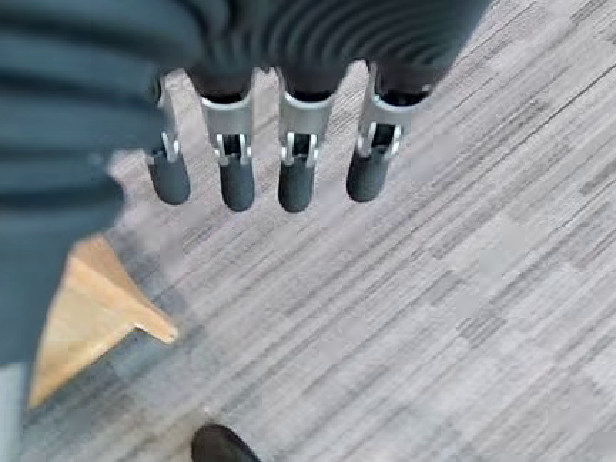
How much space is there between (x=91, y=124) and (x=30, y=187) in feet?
0.039

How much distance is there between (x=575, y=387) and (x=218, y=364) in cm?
47.7

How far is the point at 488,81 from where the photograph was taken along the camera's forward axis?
80.1cm

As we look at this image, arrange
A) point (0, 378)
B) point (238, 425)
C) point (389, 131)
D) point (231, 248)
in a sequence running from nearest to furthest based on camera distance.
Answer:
point (0, 378) < point (389, 131) < point (238, 425) < point (231, 248)

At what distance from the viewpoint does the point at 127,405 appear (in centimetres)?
58.3

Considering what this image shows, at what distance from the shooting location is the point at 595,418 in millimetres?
619

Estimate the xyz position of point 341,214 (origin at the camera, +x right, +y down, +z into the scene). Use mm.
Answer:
(50, -24, 705)

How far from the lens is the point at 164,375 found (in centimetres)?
60.1

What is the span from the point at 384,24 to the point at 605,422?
2.325ft

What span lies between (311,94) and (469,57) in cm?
77.3

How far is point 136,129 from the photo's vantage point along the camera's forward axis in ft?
0.216

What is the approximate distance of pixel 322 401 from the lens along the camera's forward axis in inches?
23.70

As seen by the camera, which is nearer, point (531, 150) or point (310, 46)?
point (310, 46)

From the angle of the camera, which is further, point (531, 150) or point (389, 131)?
point (531, 150)

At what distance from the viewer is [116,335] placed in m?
0.519

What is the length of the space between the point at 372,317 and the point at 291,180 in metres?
0.494

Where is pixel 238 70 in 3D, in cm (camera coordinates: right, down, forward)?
(-1.4, -3.3, 9.5)

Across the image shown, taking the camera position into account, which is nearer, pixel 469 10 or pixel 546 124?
pixel 469 10

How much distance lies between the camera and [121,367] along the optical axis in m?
0.602

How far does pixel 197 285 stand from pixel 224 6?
61.4cm

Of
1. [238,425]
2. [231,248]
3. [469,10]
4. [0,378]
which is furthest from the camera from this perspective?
[231,248]

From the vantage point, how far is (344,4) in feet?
0.268

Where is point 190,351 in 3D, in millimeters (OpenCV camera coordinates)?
(-167, 172, 615)
